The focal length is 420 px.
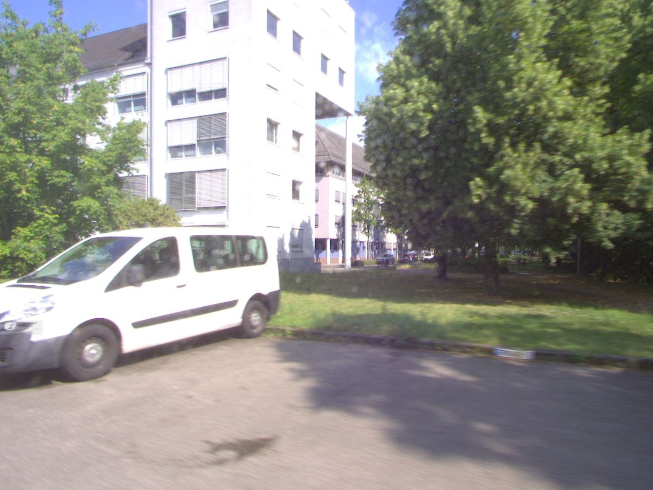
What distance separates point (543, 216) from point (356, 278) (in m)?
13.7

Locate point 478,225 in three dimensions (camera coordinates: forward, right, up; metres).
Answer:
(10.99, 4.03, 0.50)

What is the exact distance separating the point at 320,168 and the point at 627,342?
168 feet

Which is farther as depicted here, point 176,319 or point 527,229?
point 527,229

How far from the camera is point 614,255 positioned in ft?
72.2

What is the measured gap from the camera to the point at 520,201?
1197cm

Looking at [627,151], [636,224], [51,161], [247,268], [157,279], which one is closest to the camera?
[157,279]

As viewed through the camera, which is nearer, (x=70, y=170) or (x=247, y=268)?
(x=247, y=268)

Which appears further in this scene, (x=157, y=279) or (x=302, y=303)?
(x=302, y=303)

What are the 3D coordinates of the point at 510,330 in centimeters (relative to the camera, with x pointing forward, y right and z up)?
(777, 345, -154)

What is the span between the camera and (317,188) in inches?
2068

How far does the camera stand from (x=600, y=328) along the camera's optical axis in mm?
8002

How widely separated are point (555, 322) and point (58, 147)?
13.3 metres

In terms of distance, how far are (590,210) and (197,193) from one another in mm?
20892

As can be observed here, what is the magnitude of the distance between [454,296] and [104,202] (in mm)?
11497

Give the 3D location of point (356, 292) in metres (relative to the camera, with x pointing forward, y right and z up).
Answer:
(15.43, 1.11, -1.68)

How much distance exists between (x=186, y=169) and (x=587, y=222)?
21.7 meters

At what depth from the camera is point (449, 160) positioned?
12643 mm

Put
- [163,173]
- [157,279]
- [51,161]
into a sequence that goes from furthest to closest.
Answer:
[163,173], [51,161], [157,279]

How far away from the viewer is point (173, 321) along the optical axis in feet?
22.0

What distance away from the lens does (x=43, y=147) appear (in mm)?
11804

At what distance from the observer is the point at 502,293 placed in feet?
51.2

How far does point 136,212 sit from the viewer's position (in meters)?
20.8
